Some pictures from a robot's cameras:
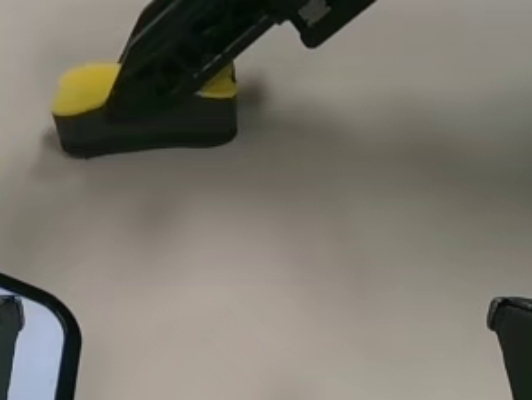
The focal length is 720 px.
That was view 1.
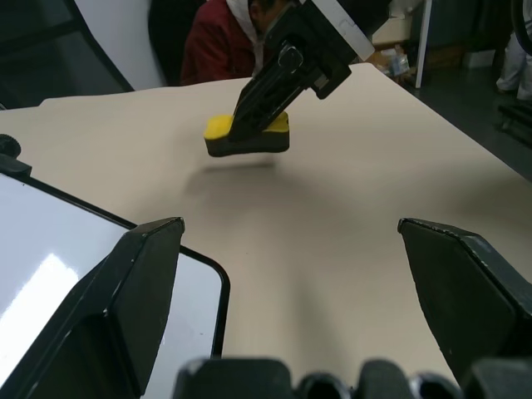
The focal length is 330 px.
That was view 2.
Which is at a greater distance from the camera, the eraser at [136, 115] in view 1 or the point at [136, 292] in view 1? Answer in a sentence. The eraser at [136, 115] in view 1 is the more distant one.
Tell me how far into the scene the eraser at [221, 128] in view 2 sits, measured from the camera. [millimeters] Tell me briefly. Close to 248mm.
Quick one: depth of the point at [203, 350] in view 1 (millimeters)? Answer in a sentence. I'd say 190mm.
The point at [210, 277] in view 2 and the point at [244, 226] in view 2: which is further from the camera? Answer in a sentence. The point at [244, 226] in view 2 lies farther out.
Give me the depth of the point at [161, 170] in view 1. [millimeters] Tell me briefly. About 260mm from the camera.
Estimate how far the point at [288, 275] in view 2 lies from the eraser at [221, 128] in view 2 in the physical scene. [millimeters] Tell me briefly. Approximately 125mm.
